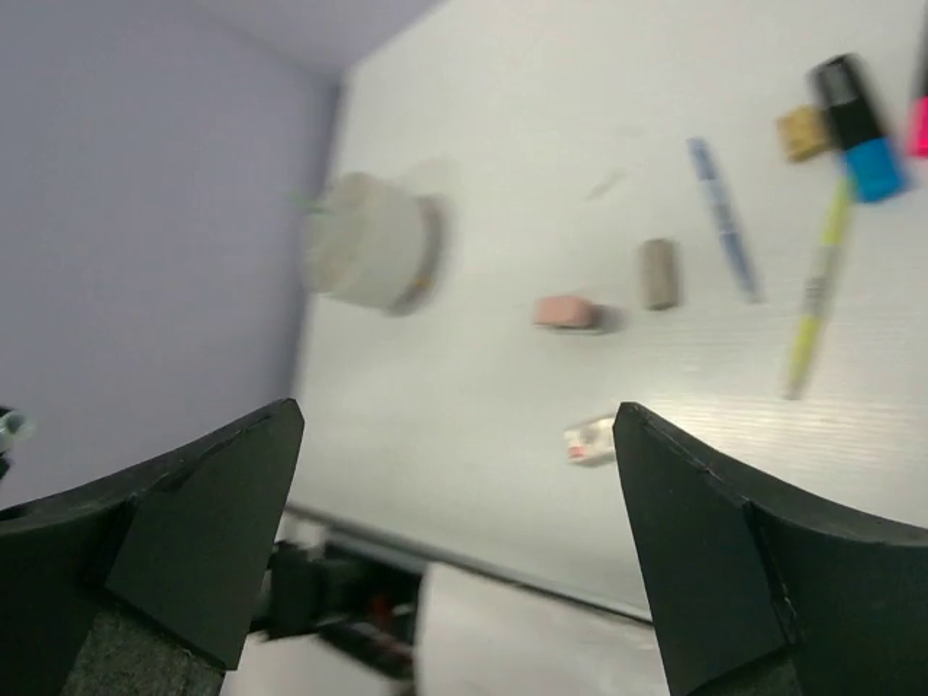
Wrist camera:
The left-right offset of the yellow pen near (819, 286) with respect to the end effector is 8.7 inches to the right.
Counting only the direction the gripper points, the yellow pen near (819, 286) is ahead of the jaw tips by 6.9 inches.
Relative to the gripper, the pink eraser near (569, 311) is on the right.
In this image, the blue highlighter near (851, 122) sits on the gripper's right.
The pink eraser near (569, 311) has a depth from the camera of 17.8 inches.
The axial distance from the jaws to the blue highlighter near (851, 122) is 9.9 inches.
